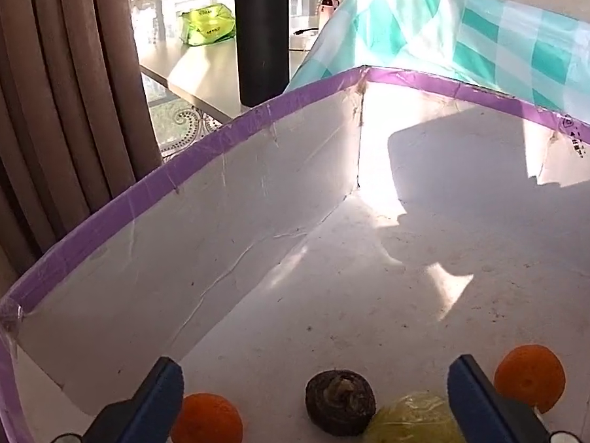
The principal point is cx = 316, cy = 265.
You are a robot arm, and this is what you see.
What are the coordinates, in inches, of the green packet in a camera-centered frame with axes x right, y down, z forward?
(-9.4, -20.6, 30.6)
